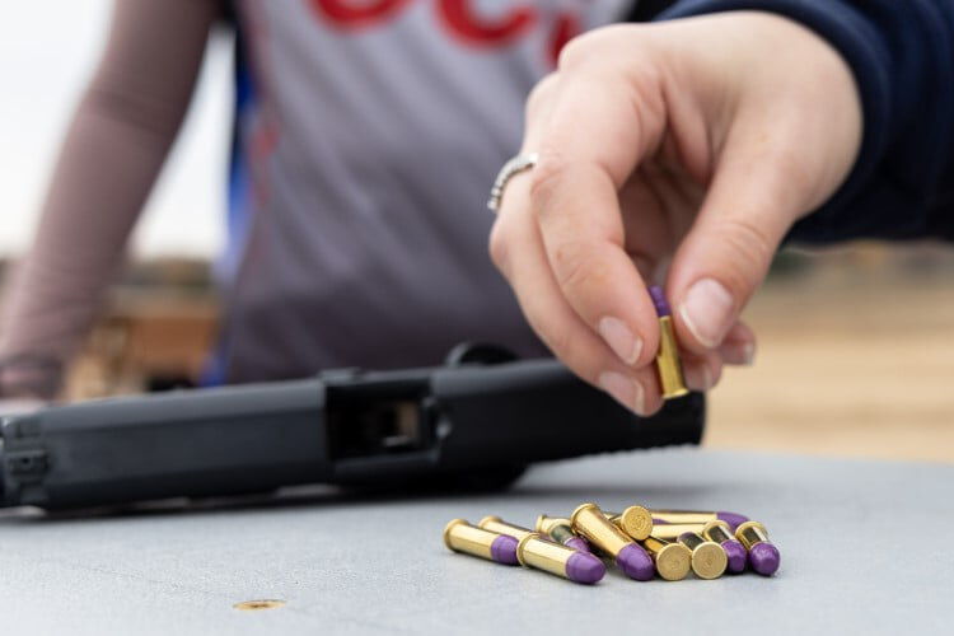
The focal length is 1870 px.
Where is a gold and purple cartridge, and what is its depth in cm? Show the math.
Pixel: (667, 350)
Endpoints: (658, 288), (674, 397)
Size in the image = sqrt((674 - 658)^2 + (397 - 288)^2) = 110 px
Real size ≈ 2.5 cm
Distance from the camera = focal length * real size / size in the image = 1870 * 2.5 / 110 = 42.5 cm
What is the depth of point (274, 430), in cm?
43.9
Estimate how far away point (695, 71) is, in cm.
45.3
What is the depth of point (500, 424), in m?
0.448
